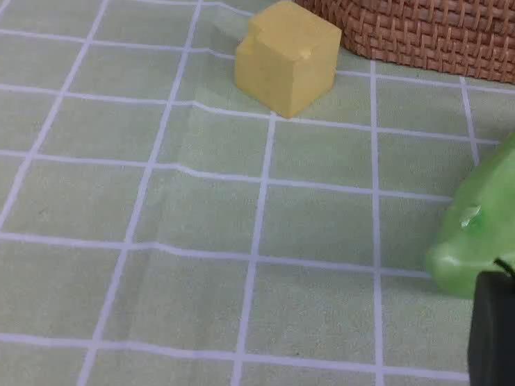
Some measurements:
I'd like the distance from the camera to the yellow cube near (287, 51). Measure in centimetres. approx. 27.0 centimetres
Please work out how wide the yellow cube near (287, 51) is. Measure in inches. approx. 1.9 inches
